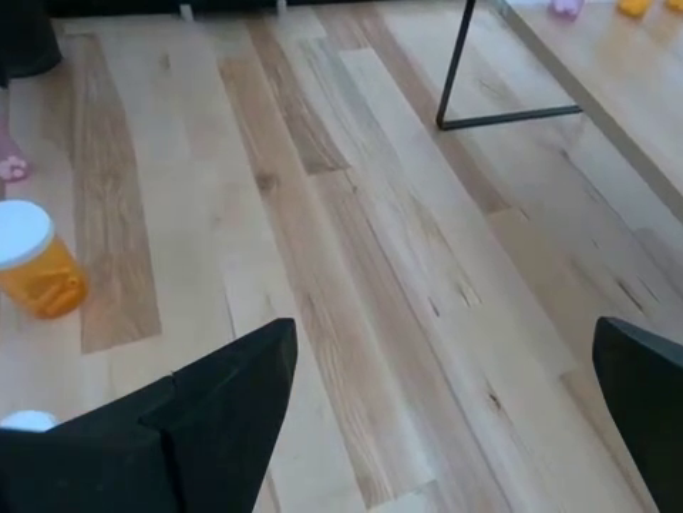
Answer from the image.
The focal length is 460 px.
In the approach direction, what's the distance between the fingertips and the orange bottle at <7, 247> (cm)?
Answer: It's 13.5 cm.
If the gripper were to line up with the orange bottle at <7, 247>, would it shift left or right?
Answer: Looks like left.
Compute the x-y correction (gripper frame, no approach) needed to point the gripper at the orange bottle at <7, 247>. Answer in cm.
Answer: You'd move 22.4 cm to the left and 2.5 cm down.
